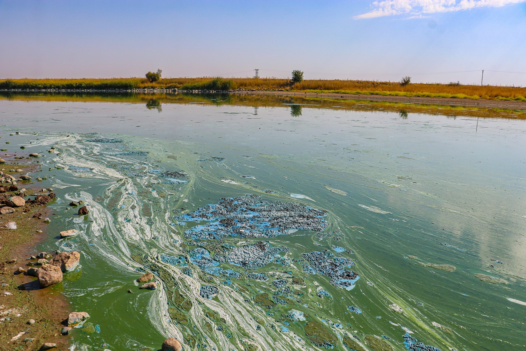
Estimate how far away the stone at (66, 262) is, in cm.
263.3
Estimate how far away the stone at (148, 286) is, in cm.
246.7
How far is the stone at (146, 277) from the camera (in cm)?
256.1
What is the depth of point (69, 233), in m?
3.16
